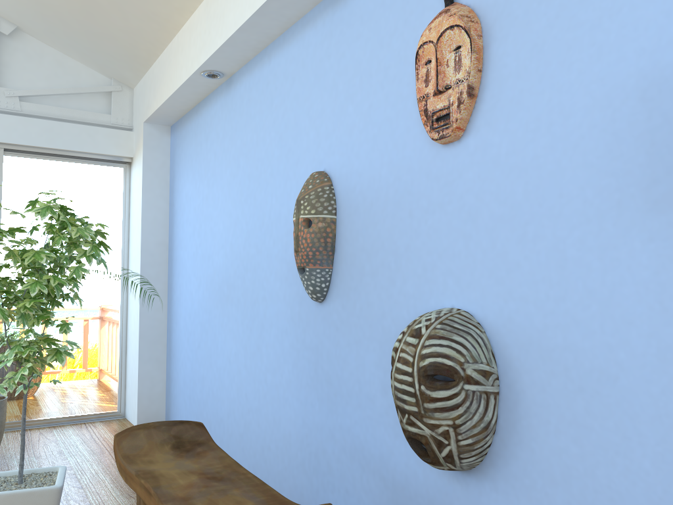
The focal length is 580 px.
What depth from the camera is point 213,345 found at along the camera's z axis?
3.43 meters

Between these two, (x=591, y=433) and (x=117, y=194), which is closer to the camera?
(x=591, y=433)

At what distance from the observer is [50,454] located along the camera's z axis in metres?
3.49

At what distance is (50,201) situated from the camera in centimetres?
239

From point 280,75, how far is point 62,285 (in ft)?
4.46

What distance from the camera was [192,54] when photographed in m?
3.29

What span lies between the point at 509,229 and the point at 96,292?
3.71m

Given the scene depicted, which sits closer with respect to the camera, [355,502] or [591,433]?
[591,433]

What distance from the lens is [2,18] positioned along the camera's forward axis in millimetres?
4131

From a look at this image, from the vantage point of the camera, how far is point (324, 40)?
2420mm

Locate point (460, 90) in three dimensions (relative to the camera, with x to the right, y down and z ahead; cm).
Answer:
(35, -46, 167)

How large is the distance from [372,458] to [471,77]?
1.30 m

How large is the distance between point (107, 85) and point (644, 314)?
4.34m

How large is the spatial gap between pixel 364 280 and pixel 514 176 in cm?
75

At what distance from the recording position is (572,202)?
1.38m

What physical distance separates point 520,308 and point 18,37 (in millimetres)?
4249

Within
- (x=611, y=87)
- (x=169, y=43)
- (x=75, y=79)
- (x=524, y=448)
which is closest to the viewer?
(x=611, y=87)

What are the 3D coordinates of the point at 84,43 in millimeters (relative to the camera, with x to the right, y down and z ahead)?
(-1776, -1471, 4108)

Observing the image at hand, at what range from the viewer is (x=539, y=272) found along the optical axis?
1.46m

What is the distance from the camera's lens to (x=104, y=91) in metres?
4.46

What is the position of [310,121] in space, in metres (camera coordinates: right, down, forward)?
(-0.11, -0.56, 2.50)

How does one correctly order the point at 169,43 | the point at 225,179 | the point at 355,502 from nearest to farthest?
the point at 355,502 < the point at 225,179 < the point at 169,43
